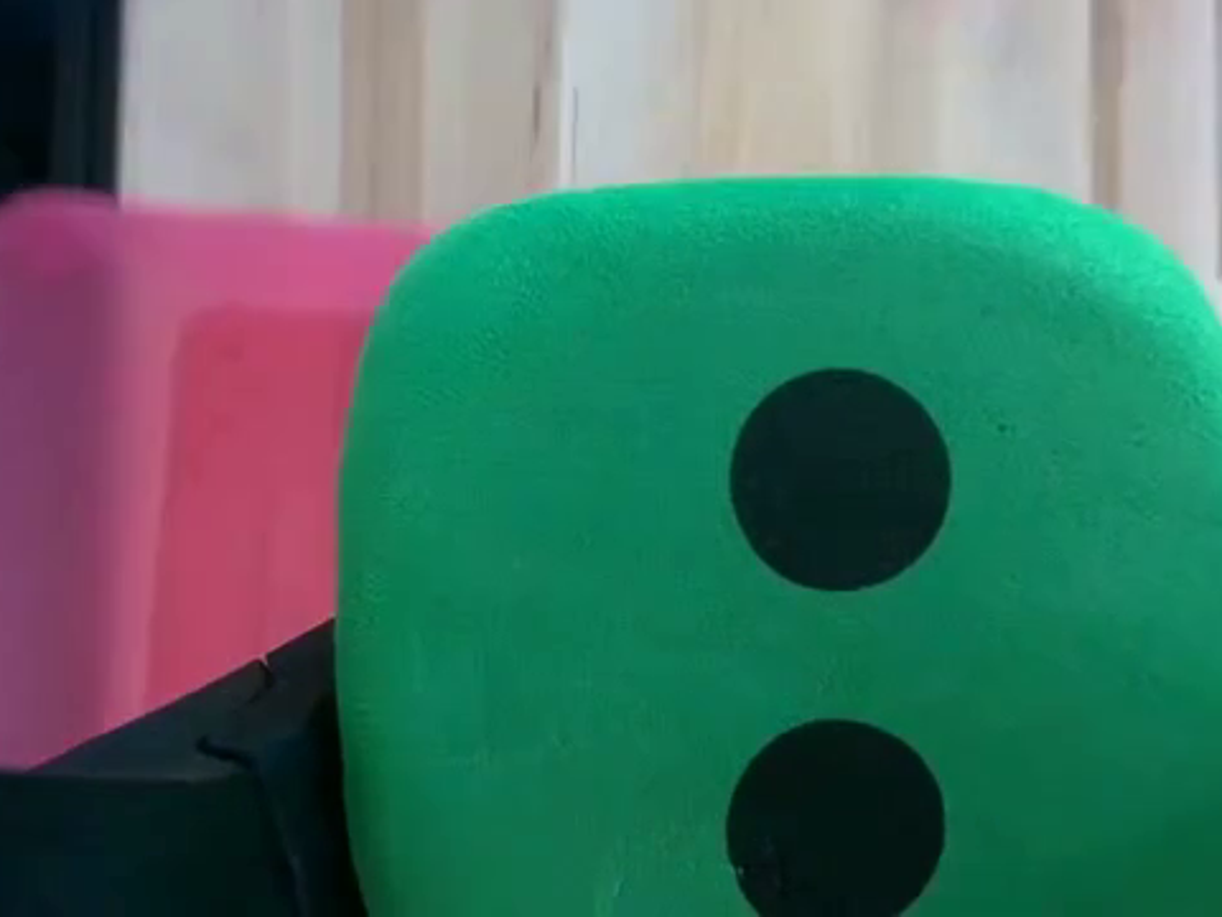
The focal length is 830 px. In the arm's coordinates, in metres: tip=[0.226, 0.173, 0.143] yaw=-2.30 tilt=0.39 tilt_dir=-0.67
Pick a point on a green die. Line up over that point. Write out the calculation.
Green die: at (793, 538)
Spot straight below the gripper: (791, 596)
Error right in the image ≈ -0.004 m
Error up in the image ≈ 0.010 m
Image right, in the arm's axes = (cos(yaw), sin(yaw)) = (cos(-2.30), sin(-2.30)) = (-0.666, -0.746)
Image up, in the arm's axes = (-sin(yaw), cos(yaw)) = (0.746, -0.666)
Move = error right × image right + error up × image up = -0.004 × (-0.666, -0.746) + 0.010 × (0.746, -0.666) = (0.010, -0.004) m
Goal = tip + move = (0.226, 0.173) + (0.010, -0.004) = (0.236, 0.169) m
Distance to move = √(0.010² + (-0.004)²) = 0.011 m
Lined up to begin with (within 0.02 m)? 0.011 < 0.02, so yes
